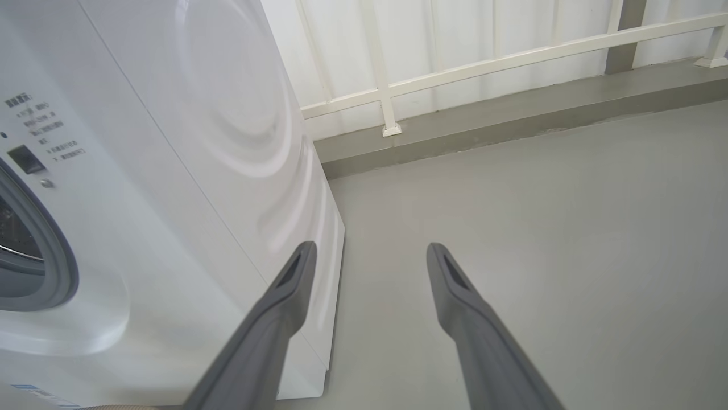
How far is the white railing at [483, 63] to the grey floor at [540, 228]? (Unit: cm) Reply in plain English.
Going straight from the white railing at [483, 63] to the grey floor at [540, 228] covers 58 cm.
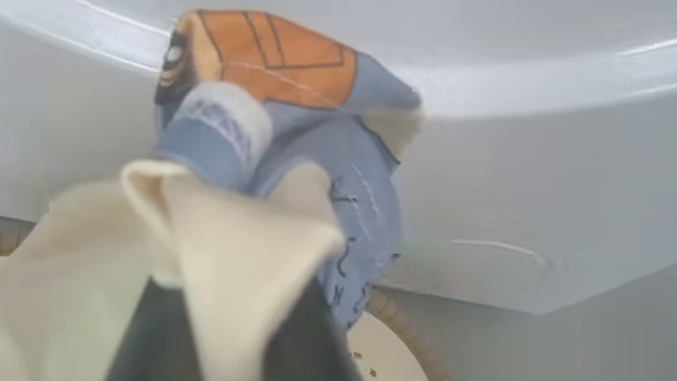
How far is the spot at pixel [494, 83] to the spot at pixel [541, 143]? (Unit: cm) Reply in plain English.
Going straight from the spot at pixel [494, 83] to the spot at pixel [541, 143] covers 4 cm.
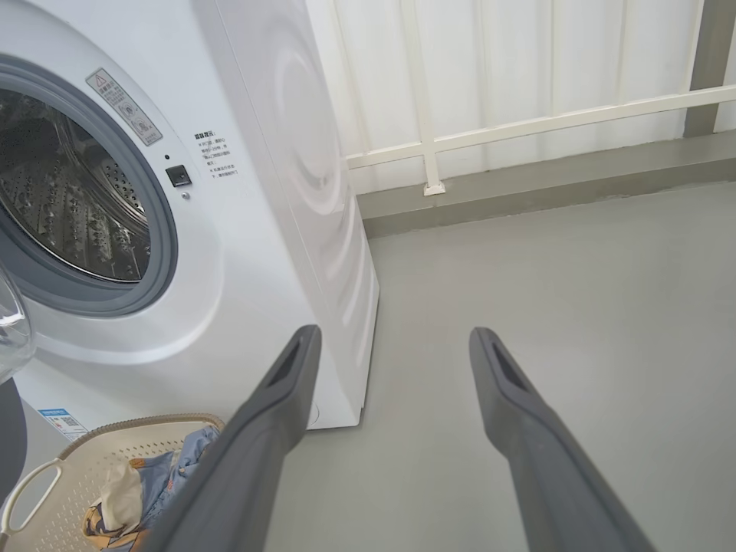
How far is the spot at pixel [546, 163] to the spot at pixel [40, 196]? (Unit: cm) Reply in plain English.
Going straight from the spot at pixel [546, 163] to the spot at pixel [40, 196] covers 129 cm.
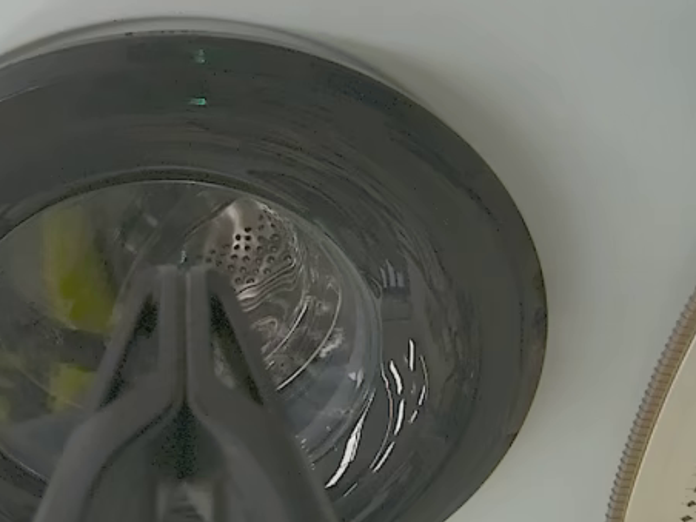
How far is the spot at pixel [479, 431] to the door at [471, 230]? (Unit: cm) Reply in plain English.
Going straight from the spot at pixel [479, 431] to the door at [471, 230] covers 16 cm.
